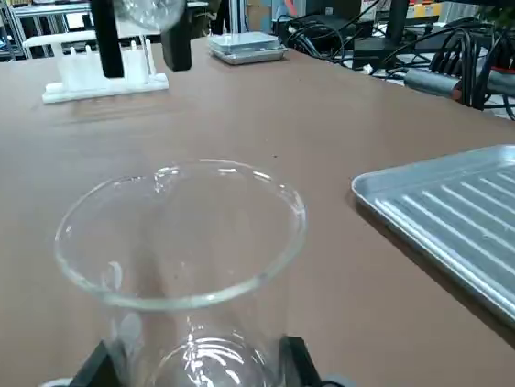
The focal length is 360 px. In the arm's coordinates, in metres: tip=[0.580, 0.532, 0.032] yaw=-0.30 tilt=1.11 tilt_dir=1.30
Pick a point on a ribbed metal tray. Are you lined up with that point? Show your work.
Ribbed metal tray: at (450, 204)
Going straight down, the gripper lands at: (208, 371)
Gap right in the picture ≈ 0.187 m
Gap up in the picture ≈ 0.141 m
Picture right, in the arm's axes = (cos(yaw), sin(yaw)) = (cos(-0.30), sin(-0.30)) = (0.955, -0.296)
Picture up, in the arm's axes = (-sin(yaw), cos(yaw)) = (0.296, 0.955)
Move = gap right × picture right + gap up × picture up = 0.187 × (0.955, -0.296) + 0.141 × (0.296, 0.955) = (0.220, 0.079) m
Target = tip + move = (0.580, 0.532) + (0.220, 0.079) = (0.800, 0.611) m
Length of the move = √(0.220² + 0.079²) = 0.234 m
Lined up (within 0.02 m)? 0.234 ≥ 0.02, so no
